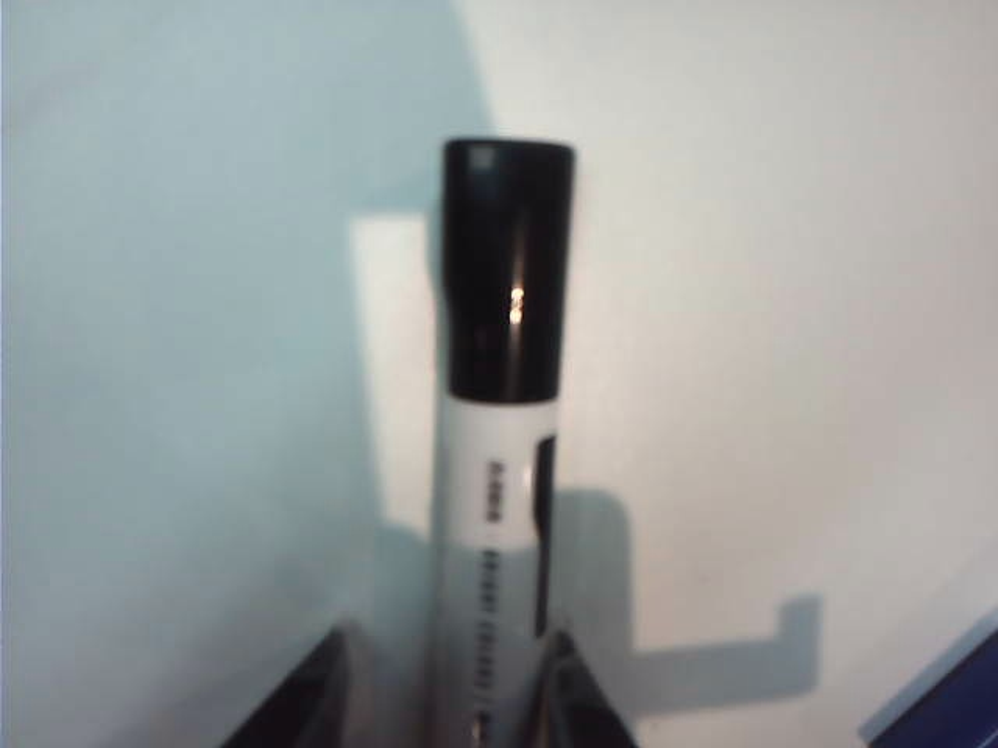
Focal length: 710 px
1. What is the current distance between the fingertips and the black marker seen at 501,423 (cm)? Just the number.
4.0
